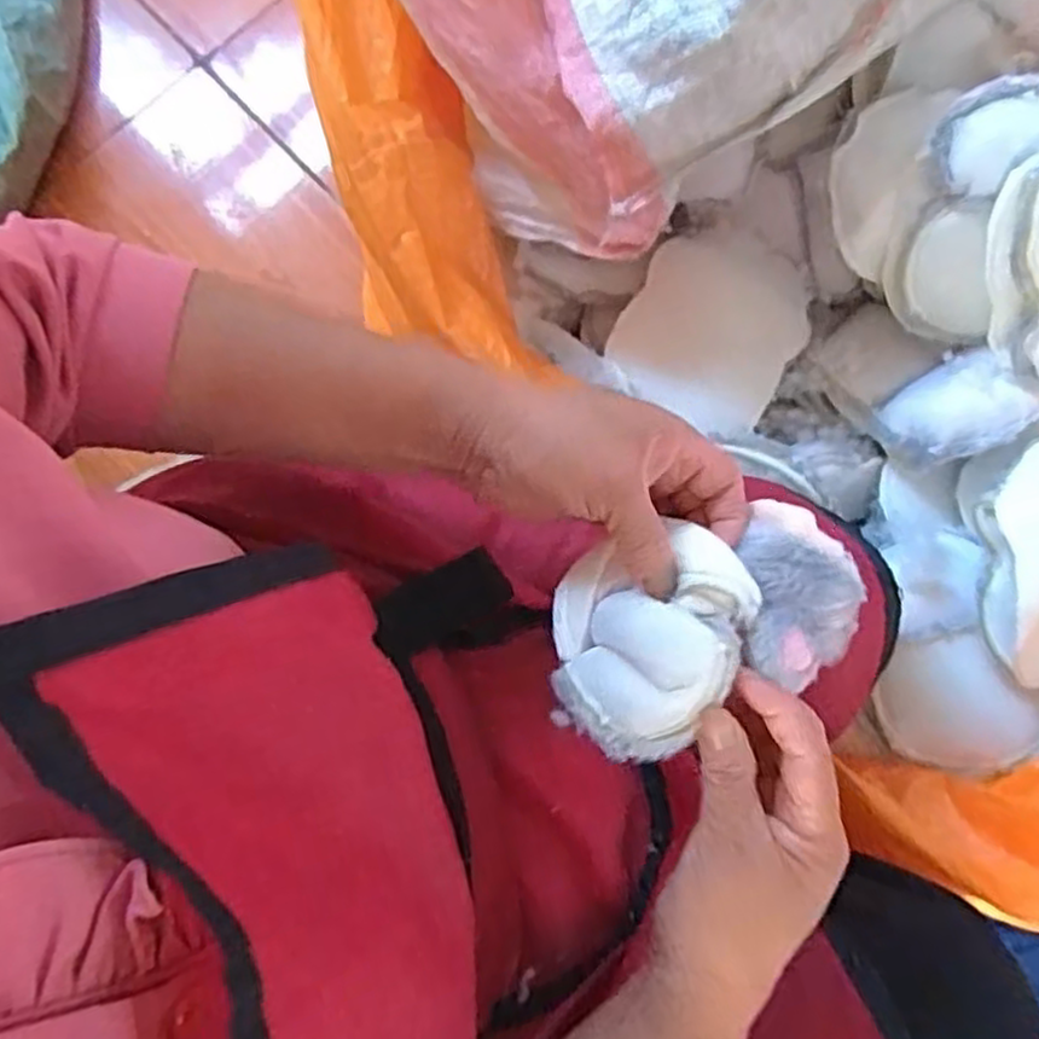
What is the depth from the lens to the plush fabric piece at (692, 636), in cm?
37.1
